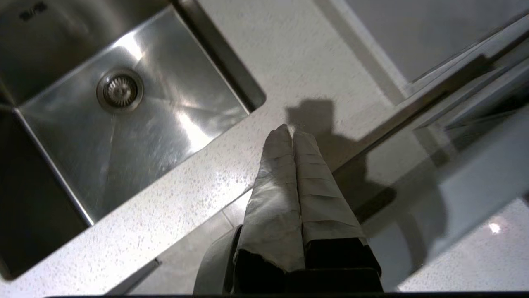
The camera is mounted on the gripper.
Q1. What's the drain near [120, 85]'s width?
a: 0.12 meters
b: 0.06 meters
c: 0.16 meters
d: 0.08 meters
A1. a

